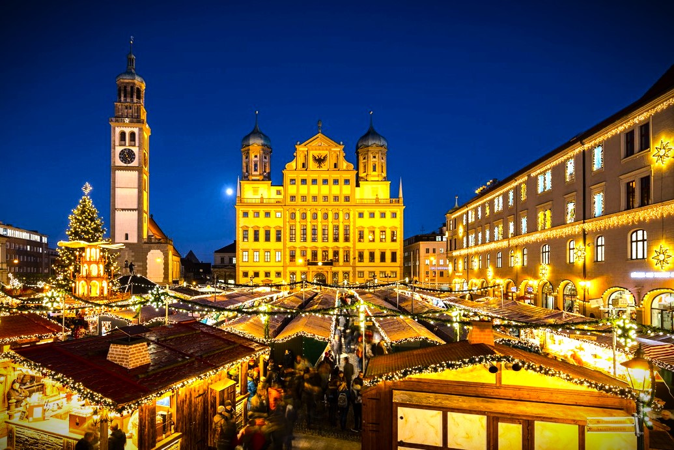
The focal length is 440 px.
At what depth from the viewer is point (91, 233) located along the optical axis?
4738 centimetres

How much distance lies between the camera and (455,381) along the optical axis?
8.05 metres

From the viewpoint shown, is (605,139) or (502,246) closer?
(605,139)

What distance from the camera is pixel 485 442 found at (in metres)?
7.89

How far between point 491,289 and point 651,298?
72.3 ft

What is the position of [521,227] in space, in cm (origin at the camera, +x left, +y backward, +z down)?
(-1593, -3759, 20)

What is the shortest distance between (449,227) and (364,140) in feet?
72.1

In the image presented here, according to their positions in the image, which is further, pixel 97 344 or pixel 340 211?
pixel 340 211

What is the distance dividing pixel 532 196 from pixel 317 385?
95.5 feet

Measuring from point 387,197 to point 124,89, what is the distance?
41.4 meters

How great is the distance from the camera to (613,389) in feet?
23.9

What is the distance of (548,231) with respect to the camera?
3269 centimetres

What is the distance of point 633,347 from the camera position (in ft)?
43.2

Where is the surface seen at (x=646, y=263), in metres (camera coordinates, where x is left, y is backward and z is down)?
(-15.60, -21.97, 1.95)

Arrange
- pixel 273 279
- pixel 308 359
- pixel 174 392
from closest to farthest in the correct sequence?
1. pixel 174 392
2. pixel 308 359
3. pixel 273 279

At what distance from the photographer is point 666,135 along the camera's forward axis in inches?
821

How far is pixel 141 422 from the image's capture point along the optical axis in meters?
8.47

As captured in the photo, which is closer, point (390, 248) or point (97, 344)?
point (97, 344)

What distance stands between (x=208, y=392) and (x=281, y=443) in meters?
2.09

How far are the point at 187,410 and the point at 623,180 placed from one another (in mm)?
24998

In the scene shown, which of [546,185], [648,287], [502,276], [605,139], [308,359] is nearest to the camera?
[308,359]

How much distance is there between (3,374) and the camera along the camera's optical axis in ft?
40.1

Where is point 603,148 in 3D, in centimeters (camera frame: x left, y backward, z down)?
(-1601, -2617, -459)
